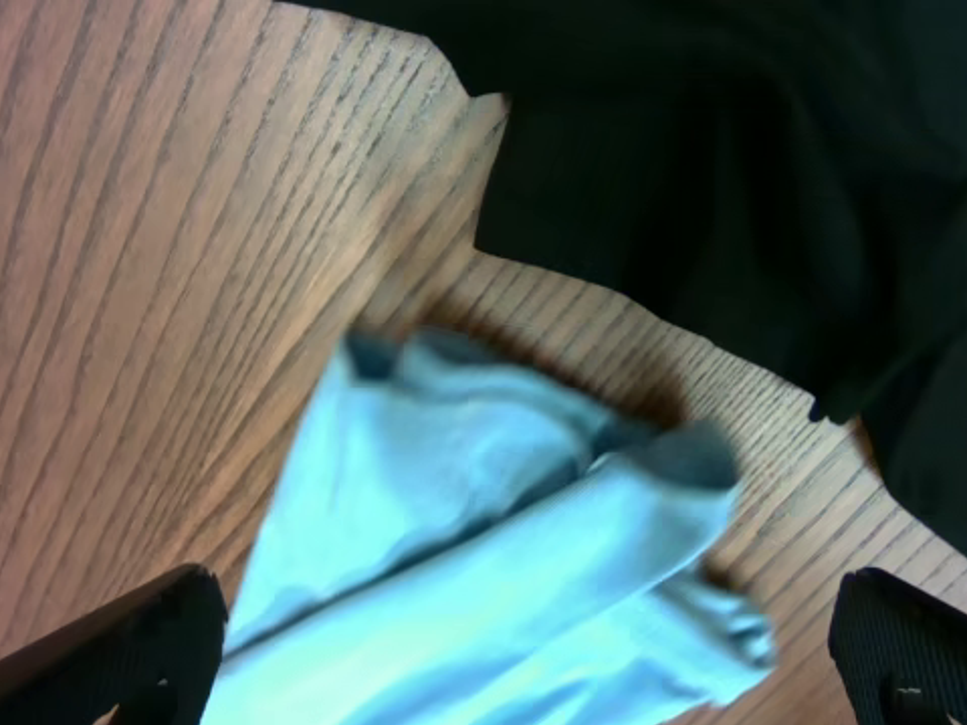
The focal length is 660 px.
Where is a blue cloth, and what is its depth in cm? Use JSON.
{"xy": [477, 592], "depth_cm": 21.7}
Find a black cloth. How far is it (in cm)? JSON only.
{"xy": [863, 178], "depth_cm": 15.9}
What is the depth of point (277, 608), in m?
0.232
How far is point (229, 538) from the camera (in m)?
0.233
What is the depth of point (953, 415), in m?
0.210
